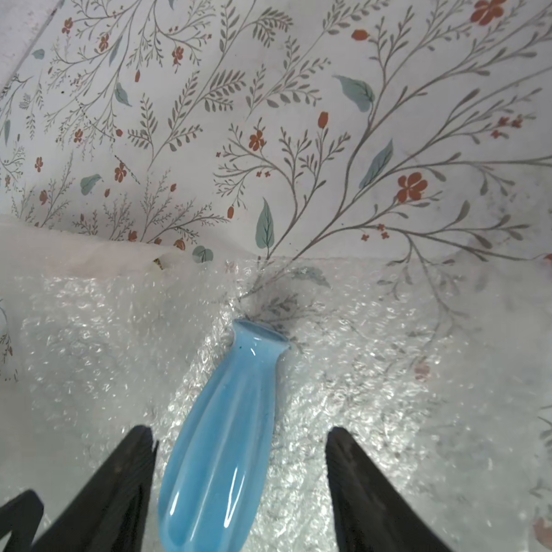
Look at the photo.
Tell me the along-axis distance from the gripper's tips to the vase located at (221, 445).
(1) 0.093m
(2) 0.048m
2
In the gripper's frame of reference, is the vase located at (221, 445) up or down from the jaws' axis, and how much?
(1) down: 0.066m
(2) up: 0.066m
1
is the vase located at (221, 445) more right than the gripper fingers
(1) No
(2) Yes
1
